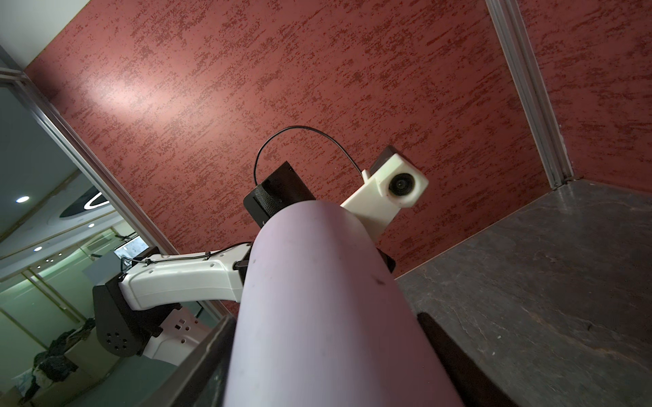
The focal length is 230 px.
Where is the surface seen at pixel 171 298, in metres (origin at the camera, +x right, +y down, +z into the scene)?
(-0.207, 0.130, 0.315)

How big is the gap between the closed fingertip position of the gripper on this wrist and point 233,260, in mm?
227

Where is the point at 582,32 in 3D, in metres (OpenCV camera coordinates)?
(0.467, -0.277, 0.409)

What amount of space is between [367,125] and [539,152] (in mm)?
457

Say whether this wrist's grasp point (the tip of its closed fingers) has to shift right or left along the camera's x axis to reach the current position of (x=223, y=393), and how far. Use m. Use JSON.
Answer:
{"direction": "left", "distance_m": 0.034}

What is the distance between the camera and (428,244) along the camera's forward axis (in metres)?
0.672

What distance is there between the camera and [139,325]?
1.087 ft

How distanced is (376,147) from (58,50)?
801 mm

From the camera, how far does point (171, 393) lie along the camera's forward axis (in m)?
0.061

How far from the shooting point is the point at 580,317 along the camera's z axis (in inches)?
13.53

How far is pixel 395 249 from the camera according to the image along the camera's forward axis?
678mm

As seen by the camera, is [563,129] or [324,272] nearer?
[324,272]

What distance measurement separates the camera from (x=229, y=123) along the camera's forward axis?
586 mm

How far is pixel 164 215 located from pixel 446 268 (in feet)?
2.528

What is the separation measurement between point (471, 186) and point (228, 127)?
66.6 centimetres

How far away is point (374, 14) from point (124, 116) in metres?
0.658

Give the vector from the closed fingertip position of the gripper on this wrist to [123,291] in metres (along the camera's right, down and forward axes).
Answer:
(-0.273, 0.071, 0.222)

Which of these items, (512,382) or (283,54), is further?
(283,54)

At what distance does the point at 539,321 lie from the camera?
14.57 inches

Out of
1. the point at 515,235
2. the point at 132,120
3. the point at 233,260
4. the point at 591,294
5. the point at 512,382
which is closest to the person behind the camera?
the point at 233,260

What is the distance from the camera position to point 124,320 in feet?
1.030

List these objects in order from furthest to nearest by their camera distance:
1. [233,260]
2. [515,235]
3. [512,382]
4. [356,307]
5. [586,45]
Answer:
1. [515,235]
2. [586,45]
3. [512,382]
4. [233,260]
5. [356,307]

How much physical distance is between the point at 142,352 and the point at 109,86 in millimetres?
587

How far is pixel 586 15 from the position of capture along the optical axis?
39.1cm

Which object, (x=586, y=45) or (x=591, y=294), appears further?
(x=586, y=45)

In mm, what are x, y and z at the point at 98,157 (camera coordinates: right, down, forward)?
(-601, -101, 613)

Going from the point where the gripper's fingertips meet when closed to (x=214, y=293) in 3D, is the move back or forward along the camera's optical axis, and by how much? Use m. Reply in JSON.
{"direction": "forward", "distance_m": 0.207}
